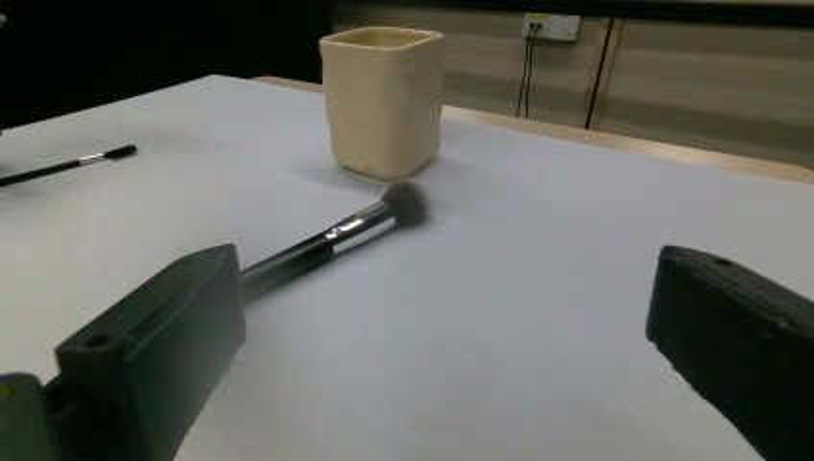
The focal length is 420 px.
Imagine sliding the beige cup at (383, 62) to where the small black brush at (396, 212) is: how far left/right, up/down and forward/back does it go, by the camera's axes? Give it in cm.
1.0 right; 10.7 down; 0.6 back
Is the beige cup at (383, 62) narrow enough to fit between gripper fingers opened all the way to 6 centimetres? Write 1 for yes and 0 for no.
0
